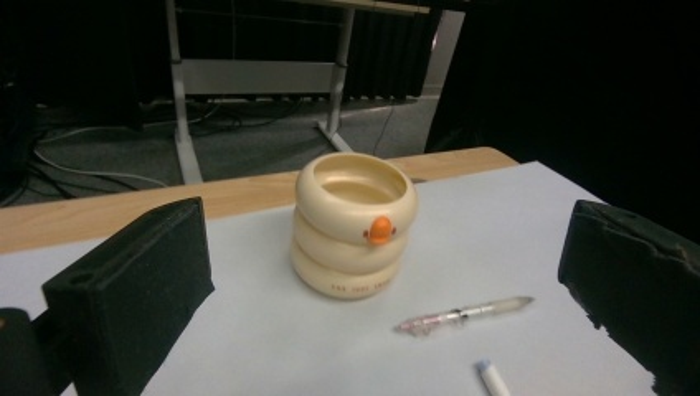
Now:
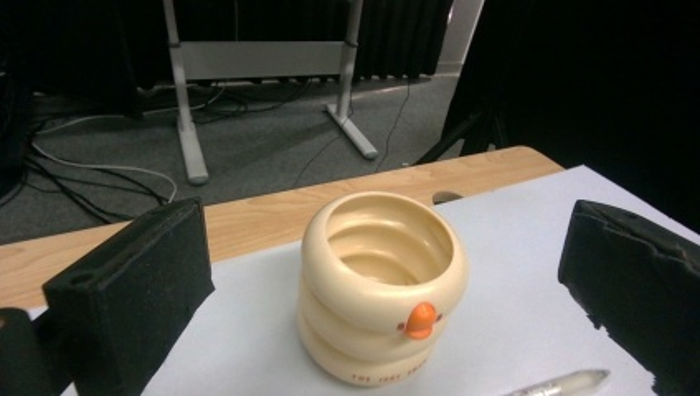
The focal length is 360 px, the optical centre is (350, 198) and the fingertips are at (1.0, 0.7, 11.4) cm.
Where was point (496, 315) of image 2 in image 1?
[450, 262]
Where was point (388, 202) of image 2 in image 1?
[361, 162]
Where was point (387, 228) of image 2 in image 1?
[359, 184]
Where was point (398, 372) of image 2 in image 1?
[367, 284]
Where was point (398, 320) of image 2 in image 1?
[363, 228]
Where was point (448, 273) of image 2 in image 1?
[400, 201]
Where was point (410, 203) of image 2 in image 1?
[377, 162]
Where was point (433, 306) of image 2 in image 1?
[389, 219]
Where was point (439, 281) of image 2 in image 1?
[394, 205]
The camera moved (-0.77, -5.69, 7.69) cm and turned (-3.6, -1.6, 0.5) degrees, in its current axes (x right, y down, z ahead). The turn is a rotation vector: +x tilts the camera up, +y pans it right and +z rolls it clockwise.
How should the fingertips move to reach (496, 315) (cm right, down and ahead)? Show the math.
In image 1: (450, 262)
Lens distortion: small
Corrected for the turn = (450, 262) rotated by (3.6, 1.6, -0.5) degrees = (460, 238)
Disparity in y = 238 − 315 = -77 px
Pixels from centre = 238 − 198 = 40 px
Depth = (focal length × move down − pixels from centre × move ahead) ÷ disparity = (360 × (-5.69) − 40 × 7.69) ÷ (-77) = (-2048.4 − 307.6) ÷ (-77) = -2356 ÷ (-77) = 30.6 cm
Right of the camera ≈ 12.5 cm
Down from the camera ≈ 10.1 cm
Offset = (right, down, depth) − fingertips = (12.5, 10.1, 30.6) − (1.0, 0.7, 11.4) = (11.5, 9.4, 19.2) cm
Would closing now pinch that exact spot? no
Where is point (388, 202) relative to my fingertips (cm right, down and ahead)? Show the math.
In image 1: (361, 162)
Lens distortion: small
Corrected for the turn = (361, 162) rotated by (3.6, 1.6, -0.5) degrees = (371, 139)
Disparity in y = 139 − 202 = -63 px
Pixels from centre = 139 − 198 = -59 px
Depth = (focal length × move down − pixels from centre × move ahead) ÷ disparity = (360 × (-5.69) − (-59) × 7.69) ÷ (-63) = (-2048.4 − (-453.71)) ÷ (-63) = -1594.69 ÷ (-63) = 25.3 cm
Right of the camera = (x − centre x) × depth ÷ focal length = (388 − 350) × 25.3 ÷ 360 = 2.7 cm
Down from the camera = (y − centre y) × depth ÷ focal length = (202 − 198) × 25.3 ÷ 360 = 0.3 cm
Offset = (right, down, depth) − fingertips = (2.7, 0.3, 25.3) − (1.0, 0.7, 11.4) = (1.7, -0.4, 13.9) cm
Would closing now pinch that exact spot? no
